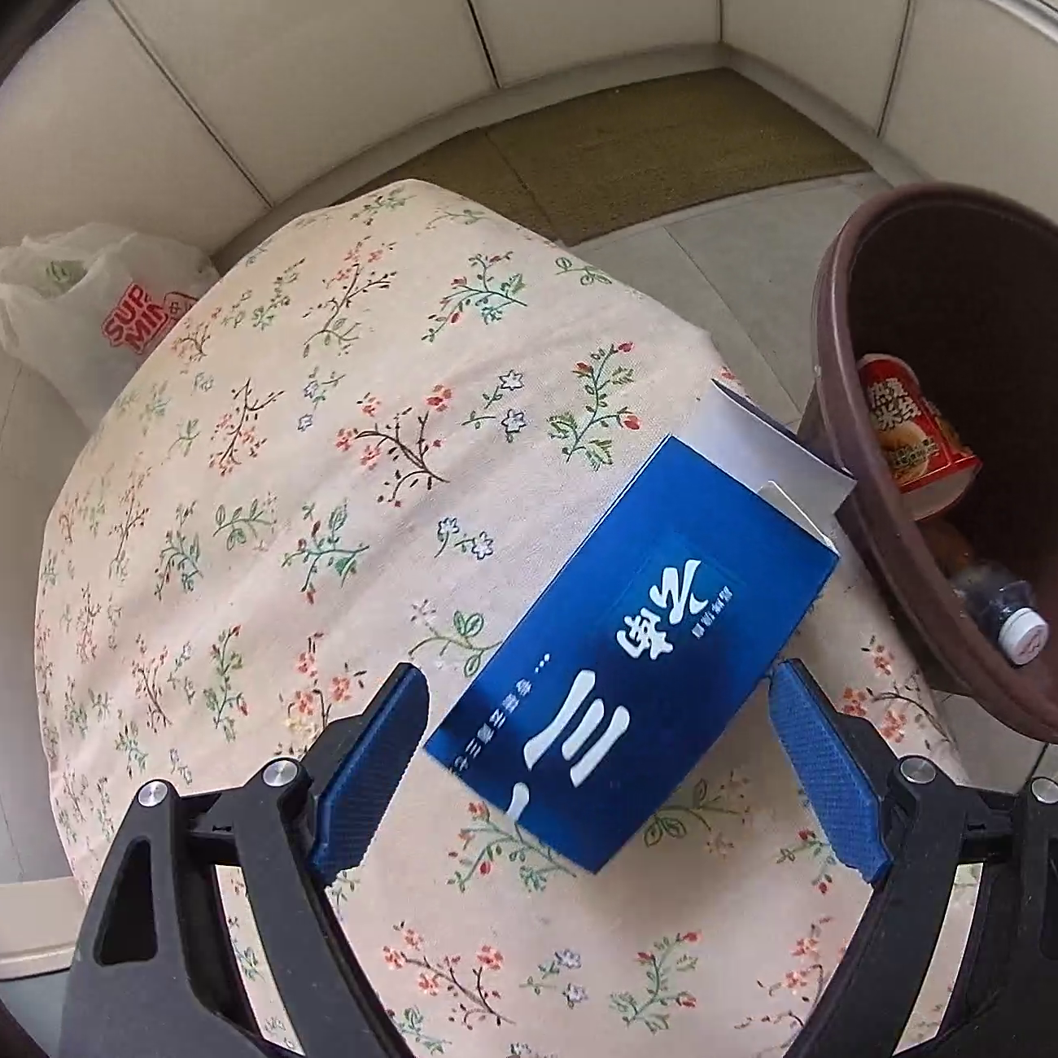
**Could you tell me the width of the blue carton located at x=674, y=608?
a. 5.5 cm b. 9.1 cm c. 15.2 cm d. 25.2 cm**
a

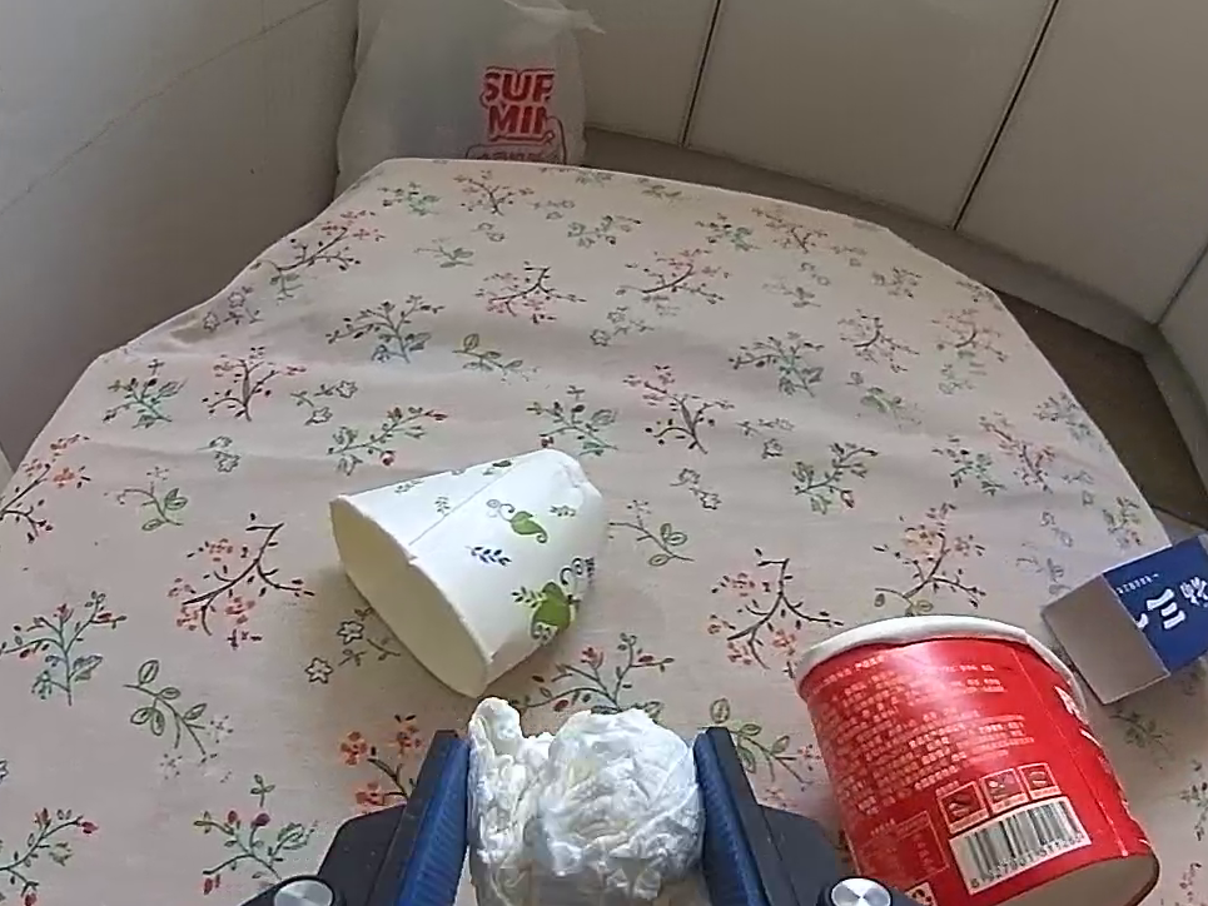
**Could you tell me the width of the white paper cup located at x=475, y=564?
a. 8.1 cm b. 5.6 cm**
a

